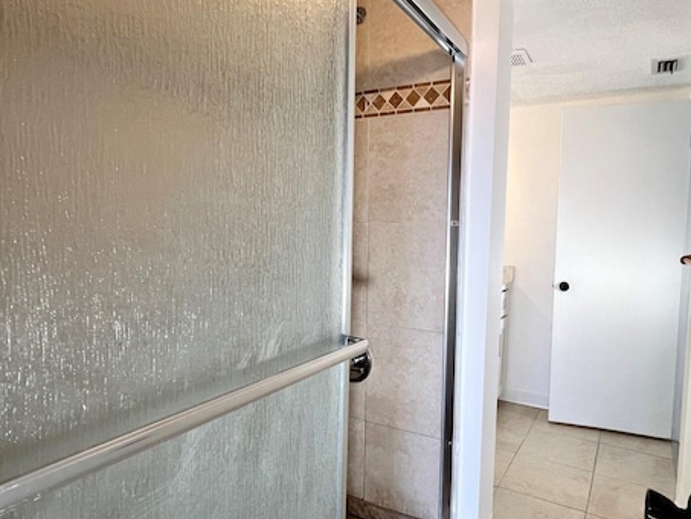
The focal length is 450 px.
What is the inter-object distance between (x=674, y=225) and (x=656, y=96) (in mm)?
837

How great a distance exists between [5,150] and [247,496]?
63 cm

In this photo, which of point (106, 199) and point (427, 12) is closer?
point (106, 199)

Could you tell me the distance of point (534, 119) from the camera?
302 cm

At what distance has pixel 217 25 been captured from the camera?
0.71 meters

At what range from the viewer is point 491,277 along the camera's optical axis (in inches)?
63.4

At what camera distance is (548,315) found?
301 cm

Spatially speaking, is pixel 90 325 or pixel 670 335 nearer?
pixel 90 325

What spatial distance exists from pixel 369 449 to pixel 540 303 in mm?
1826

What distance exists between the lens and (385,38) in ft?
5.72

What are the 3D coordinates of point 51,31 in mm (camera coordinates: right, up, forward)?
(-322, 252, 531)

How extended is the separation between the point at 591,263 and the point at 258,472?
2.50 m

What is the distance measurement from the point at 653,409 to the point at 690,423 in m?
0.91

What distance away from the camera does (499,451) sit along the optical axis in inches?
97.3

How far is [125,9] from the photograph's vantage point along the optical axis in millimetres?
599

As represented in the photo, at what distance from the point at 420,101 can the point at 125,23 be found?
4.00ft

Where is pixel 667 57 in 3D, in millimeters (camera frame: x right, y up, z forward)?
(1598, 1001, 2081)

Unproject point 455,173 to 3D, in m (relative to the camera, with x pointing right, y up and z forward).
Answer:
(0.40, 0.31, 1.59)

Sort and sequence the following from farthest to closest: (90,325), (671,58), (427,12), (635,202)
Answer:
1. (635,202)
2. (671,58)
3. (427,12)
4. (90,325)

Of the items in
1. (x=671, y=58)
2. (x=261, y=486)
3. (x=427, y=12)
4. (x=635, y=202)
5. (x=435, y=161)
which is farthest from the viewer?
(x=635, y=202)

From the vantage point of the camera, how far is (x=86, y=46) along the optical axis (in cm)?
56

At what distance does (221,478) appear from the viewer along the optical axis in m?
0.76

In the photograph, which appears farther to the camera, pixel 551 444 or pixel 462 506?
pixel 551 444
